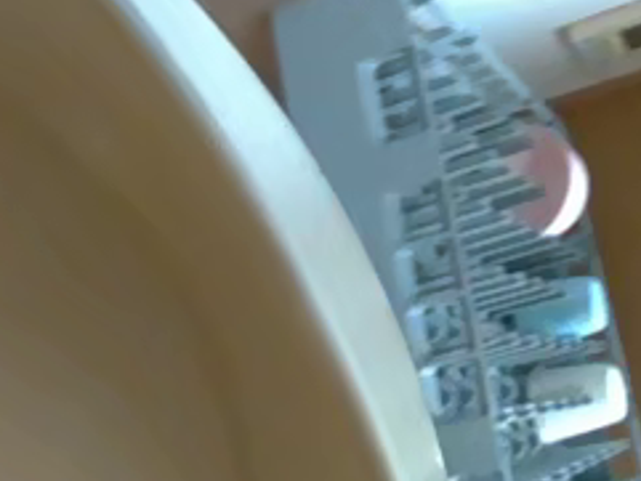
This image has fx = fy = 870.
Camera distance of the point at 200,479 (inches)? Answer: 5.0 in
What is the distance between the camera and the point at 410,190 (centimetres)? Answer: 55.9 cm
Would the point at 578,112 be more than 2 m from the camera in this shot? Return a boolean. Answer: false
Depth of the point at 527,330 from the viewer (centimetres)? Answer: 79.3 cm
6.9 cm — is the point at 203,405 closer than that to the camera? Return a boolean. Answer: false
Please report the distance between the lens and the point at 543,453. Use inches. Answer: 29.2 in
